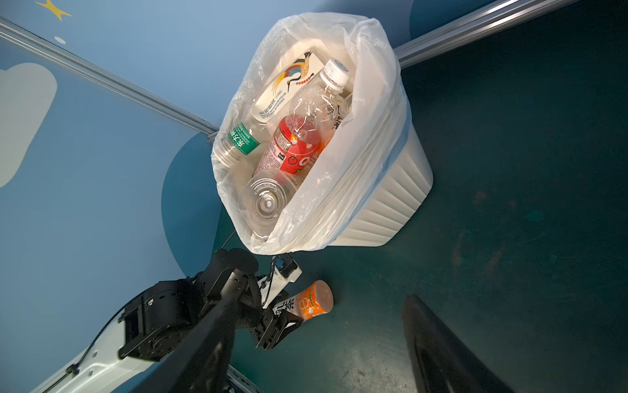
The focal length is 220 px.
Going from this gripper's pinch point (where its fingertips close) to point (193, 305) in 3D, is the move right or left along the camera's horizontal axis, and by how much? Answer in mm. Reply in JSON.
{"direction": "left", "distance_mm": 170}

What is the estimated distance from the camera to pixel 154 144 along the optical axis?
76.1 centimetres

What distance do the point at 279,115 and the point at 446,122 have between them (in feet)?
1.07

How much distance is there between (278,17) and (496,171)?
1.553ft

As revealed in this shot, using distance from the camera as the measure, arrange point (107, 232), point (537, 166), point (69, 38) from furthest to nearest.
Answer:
point (107, 232)
point (69, 38)
point (537, 166)

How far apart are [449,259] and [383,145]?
10.66 inches

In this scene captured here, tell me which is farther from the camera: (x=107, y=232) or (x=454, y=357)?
(x=107, y=232)

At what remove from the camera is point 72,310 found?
1.969ft

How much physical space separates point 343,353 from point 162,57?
2.573 feet

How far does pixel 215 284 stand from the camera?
12.38 inches

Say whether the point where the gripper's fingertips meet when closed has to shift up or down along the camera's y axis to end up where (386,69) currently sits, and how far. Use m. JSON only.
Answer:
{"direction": "up", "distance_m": 0.146}

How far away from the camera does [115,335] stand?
26.6cm

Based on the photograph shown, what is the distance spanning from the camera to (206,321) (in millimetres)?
77

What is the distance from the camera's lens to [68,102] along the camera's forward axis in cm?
60.8

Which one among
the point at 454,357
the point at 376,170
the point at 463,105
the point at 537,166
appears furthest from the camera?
the point at 463,105

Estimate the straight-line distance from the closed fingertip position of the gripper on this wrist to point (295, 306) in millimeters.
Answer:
413

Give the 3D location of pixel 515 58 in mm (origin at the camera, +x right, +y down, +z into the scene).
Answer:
(355, -212, 385)

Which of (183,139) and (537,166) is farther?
(183,139)

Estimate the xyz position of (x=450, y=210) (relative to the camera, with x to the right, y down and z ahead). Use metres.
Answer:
(0.240, 0.037, 0.385)

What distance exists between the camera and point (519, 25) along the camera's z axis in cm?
39.4

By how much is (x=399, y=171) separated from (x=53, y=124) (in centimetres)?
87.2

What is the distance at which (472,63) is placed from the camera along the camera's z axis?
0.43 metres

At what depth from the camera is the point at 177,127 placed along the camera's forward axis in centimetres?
81.7

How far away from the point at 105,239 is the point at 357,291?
29.22 inches

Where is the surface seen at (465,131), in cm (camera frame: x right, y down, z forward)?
(27.9, -9.6, 40.3)

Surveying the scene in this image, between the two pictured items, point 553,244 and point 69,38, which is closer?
point 553,244

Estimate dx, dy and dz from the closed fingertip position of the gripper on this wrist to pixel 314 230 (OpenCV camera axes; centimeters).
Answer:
(0.0, -1.2, 12.4)
